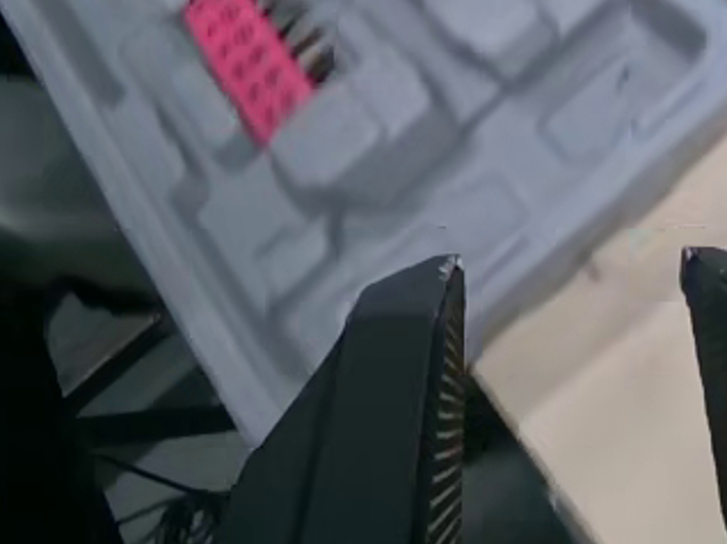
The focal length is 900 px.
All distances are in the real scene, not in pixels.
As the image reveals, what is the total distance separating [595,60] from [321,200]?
0.063 meters

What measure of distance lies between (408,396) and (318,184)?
0.119 metres

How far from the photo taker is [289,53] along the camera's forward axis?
0.202 meters

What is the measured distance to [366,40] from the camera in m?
0.199

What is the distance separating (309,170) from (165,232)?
0.111 feet

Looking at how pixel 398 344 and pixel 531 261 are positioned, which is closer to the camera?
pixel 398 344

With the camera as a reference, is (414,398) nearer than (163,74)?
Yes

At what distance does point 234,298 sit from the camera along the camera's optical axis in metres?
0.191

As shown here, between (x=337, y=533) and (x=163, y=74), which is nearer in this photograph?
(x=337, y=533)

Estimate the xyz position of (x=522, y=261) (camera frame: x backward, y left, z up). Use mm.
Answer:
(-158, -28, 2)

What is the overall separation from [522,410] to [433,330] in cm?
9.7

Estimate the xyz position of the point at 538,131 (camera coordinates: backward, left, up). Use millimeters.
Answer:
(-178, -35, 28)

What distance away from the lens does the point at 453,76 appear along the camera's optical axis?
18.7cm

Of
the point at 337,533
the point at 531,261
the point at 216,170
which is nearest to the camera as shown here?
the point at 337,533

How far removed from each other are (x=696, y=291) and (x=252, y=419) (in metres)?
0.101

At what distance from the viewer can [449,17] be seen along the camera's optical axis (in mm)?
184

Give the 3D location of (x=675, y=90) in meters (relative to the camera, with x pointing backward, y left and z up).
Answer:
(-0.154, -0.056, 0.033)

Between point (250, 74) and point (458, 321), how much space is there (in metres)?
0.124

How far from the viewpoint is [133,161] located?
208 millimetres

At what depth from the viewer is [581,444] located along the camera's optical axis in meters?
0.166

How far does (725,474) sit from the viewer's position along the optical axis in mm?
83

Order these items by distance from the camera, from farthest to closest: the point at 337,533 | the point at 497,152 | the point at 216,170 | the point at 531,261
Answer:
the point at 216,170 → the point at 497,152 → the point at 531,261 → the point at 337,533

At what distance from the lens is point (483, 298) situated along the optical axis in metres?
0.160
